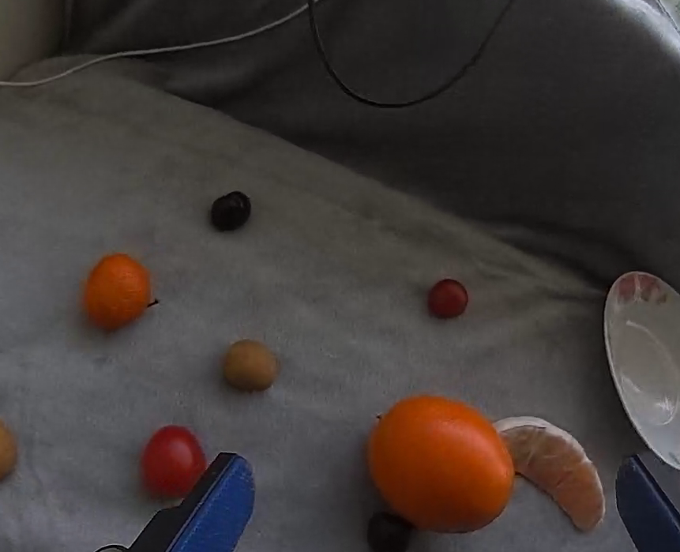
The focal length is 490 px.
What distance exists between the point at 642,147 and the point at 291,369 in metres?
0.279

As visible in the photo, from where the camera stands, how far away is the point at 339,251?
301 millimetres

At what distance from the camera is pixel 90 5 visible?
0.294 meters

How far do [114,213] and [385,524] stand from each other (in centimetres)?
22.3

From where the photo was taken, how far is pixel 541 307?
0.338 meters

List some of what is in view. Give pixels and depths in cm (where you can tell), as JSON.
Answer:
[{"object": "dark berry", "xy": [387, 535], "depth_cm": 21.3}, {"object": "floral bowl", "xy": [665, 381], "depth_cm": 35.2}, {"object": "light grey towel", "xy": [11, 208]}, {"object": "large orange", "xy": [438, 463], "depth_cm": 19.8}]

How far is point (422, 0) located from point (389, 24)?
0.028 meters

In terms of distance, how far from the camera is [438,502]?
0.196m

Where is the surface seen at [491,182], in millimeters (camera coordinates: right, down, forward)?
(114, -74, 356)

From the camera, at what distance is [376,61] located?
0.999 feet

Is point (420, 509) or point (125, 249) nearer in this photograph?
point (420, 509)

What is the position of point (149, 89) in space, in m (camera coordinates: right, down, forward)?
(-0.138, -0.130, 0.306)

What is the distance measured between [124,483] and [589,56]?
348mm

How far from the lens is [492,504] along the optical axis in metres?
0.197

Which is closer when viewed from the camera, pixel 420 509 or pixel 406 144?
pixel 420 509

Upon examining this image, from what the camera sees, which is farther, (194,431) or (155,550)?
(194,431)

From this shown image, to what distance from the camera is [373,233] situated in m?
0.317

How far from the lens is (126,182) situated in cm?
27.1
